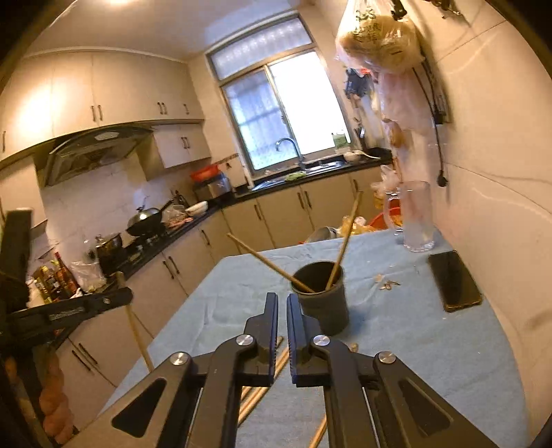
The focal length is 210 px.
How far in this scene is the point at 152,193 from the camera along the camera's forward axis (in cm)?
169.6

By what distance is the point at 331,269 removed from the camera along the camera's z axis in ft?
1.085

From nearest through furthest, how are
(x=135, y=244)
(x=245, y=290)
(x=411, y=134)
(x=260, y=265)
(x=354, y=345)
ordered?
(x=354, y=345)
(x=245, y=290)
(x=260, y=265)
(x=411, y=134)
(x=135, y=244)

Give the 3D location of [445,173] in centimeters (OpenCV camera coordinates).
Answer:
(54.3, -22.7, 50.7)

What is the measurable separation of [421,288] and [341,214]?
1.258 m

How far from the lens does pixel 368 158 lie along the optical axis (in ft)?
4.512

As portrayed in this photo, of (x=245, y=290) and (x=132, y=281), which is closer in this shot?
(x=245, y=290)

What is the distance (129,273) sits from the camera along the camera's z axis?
91.9cm

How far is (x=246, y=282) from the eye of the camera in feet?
1.823

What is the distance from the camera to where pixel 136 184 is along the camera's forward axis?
1533mm

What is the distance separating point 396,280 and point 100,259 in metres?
1.365

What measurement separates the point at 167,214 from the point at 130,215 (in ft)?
1.142

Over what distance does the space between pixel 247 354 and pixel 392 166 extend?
59.62 inches

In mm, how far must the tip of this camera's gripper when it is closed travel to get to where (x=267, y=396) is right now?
215

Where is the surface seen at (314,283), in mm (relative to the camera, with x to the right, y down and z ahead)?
(58, 65, 344)

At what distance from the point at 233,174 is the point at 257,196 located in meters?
0.744

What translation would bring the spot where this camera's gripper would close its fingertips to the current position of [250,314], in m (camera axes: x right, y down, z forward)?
(-0.062, 0.114, 0.303)

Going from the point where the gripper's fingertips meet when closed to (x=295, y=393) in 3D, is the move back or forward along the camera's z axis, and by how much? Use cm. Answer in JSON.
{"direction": "forward", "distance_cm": 11.0}

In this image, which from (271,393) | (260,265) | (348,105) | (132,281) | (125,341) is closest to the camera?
(271,393)

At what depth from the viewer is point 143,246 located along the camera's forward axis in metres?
1.205

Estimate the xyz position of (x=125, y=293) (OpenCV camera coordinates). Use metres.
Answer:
(-0.161, 0.052, 0.174)

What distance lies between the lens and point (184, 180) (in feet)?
6.837

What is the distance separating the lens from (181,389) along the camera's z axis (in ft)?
0.167

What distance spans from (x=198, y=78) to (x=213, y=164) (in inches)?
43.99

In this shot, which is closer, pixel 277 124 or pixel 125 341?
pixel 125 341

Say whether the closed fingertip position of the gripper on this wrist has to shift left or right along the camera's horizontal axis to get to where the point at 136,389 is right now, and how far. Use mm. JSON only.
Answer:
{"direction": "left", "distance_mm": 46}

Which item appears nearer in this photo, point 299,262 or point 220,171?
point 299,262
